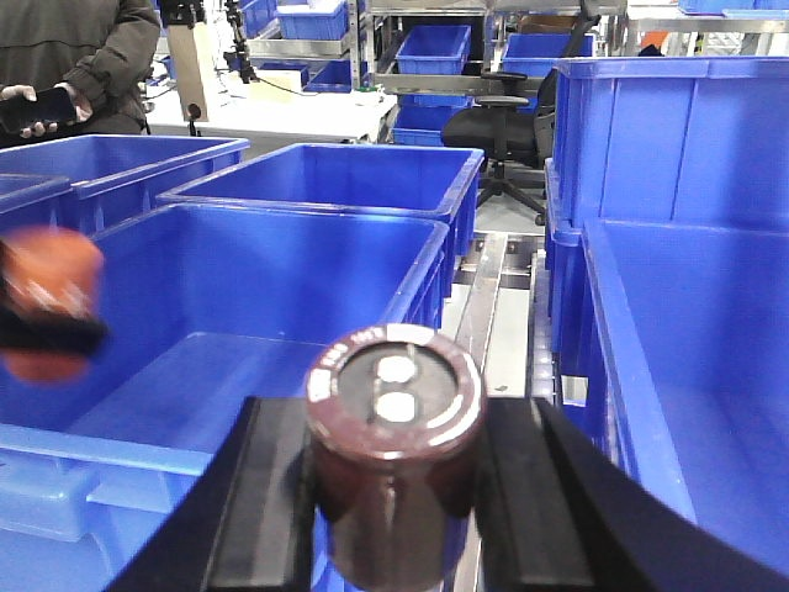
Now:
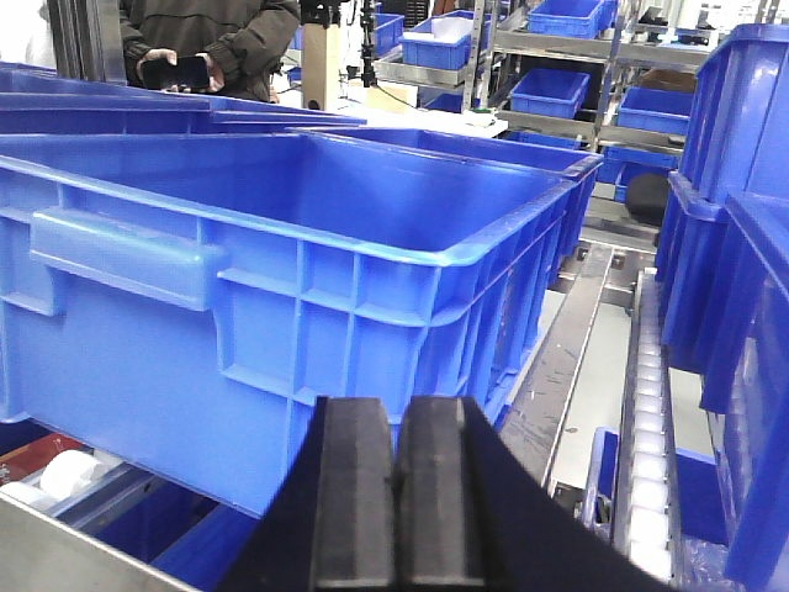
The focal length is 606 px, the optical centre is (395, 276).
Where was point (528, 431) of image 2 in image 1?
hidden
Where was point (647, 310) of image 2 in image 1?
[541, 302]
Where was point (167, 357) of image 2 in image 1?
[58, 559]
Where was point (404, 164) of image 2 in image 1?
[285, 223]
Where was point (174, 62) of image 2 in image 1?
[33, 98]
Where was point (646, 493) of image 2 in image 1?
hidden
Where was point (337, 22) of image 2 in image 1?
[202, 20]
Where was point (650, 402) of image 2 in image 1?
hidden
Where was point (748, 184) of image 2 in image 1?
[602, 208]
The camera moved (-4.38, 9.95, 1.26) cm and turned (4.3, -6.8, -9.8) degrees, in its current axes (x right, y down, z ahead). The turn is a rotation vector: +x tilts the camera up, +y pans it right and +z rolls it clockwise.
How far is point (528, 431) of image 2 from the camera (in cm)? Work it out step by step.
Match in image 1: hidden, so can't triangulate
Estimated depth ≈ 43.4 cm
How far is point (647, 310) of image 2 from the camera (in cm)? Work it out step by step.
Match in image 1: (541, 302)
Lens distortion: small
With the camera's turn undone = (541, 302) rotated by (-4.3, 6.8, 9.8) degrees = (610, 381)
Disparity in y = 381 - 310 = 71 px
Pixels from centre = 381 - 276 = 105 px
Depth = (focal length · move down - pixels from centre · move ahead) / disparity = (606 · 9.95 - 105 · 1.26) / 71 = (6029.7 - 132.3) / 71 = 5897.4 / 71 = 83.1 cm
